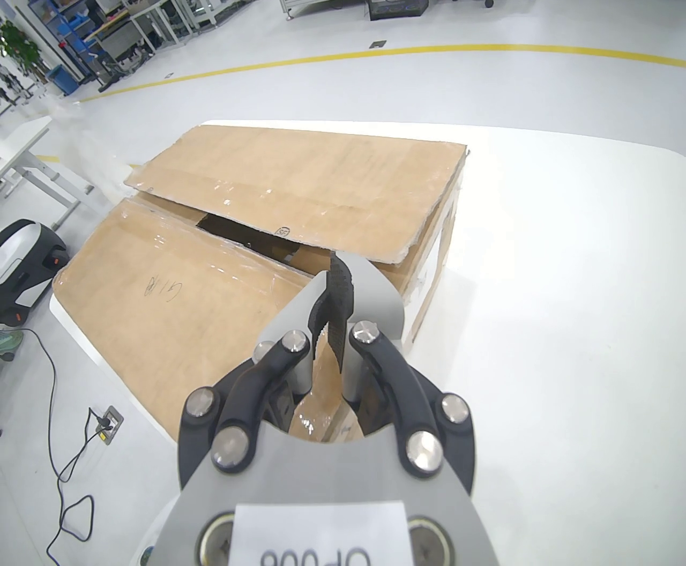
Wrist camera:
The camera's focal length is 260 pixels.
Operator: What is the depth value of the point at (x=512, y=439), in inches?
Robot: ~8.4 in
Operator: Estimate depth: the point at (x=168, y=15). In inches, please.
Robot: ~133.3 in
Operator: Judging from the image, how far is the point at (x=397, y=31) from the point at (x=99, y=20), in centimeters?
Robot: ~470.4 cm
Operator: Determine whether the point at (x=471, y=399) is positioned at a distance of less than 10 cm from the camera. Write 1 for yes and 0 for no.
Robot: 0
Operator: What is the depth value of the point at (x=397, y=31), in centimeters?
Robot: ~190.1 cm
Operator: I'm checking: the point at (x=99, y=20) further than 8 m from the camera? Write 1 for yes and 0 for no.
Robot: 0
